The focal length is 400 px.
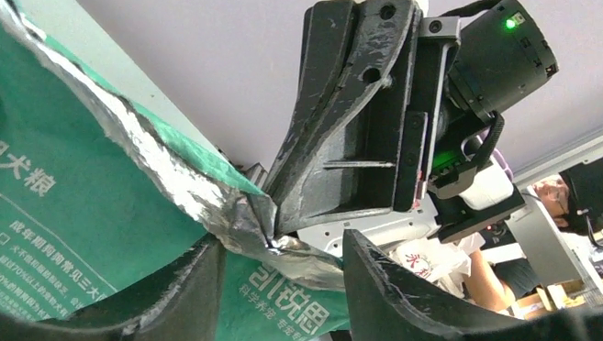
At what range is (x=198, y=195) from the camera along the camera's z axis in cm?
12.7

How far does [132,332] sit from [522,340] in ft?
0.196

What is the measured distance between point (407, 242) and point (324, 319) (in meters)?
0.414

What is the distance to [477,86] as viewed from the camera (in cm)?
25.3

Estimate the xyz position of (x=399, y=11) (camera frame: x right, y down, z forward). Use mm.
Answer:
(44, -71, 181)

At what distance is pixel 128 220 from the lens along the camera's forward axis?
0.509 feet

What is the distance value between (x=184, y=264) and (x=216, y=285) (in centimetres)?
3.6

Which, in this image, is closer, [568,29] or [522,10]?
[522,10]

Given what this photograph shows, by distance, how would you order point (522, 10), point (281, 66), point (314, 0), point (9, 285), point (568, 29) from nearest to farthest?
point (9, 285), point (522, 10), point (568, 29), point (314, 0), point (281, 66)

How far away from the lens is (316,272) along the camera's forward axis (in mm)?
154

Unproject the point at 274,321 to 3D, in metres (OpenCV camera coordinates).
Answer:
(-0.011, 0.063, 0.162)

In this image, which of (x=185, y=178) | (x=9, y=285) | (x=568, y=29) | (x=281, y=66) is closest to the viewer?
(x=185, y=178)

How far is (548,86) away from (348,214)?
1.890 ft

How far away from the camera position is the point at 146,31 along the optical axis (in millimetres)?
723

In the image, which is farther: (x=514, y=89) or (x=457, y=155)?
(x=457, y=155)

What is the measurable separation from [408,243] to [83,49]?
567mm

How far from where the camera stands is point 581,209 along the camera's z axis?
75.8 centimetres

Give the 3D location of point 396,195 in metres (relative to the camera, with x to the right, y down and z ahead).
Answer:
(0.047, 0.013, 0.195)

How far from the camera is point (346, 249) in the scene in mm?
146

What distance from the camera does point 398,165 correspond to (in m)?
0.194

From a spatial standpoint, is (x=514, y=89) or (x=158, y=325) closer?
(x=158, y=325)

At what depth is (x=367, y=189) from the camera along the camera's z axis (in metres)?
0.197

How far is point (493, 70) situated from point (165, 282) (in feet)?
0.768
